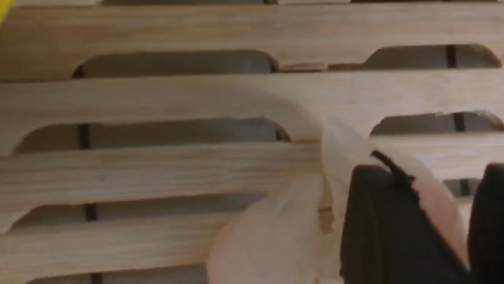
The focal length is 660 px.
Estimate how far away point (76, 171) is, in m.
0.13
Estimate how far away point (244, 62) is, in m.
0.14
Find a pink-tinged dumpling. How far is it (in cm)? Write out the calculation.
Location: (266, 245)
Endpoints: (215, 237), (319, 242)
Apparent span = √((319 - 215)² + (242 - 237)²) = 104 px
True span ≈ 2.2 cm
Distance from the camera = focal length × true span / apparent span = 660 × 2.2 / 104 = 14.0 cm
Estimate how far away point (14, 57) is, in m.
0.12
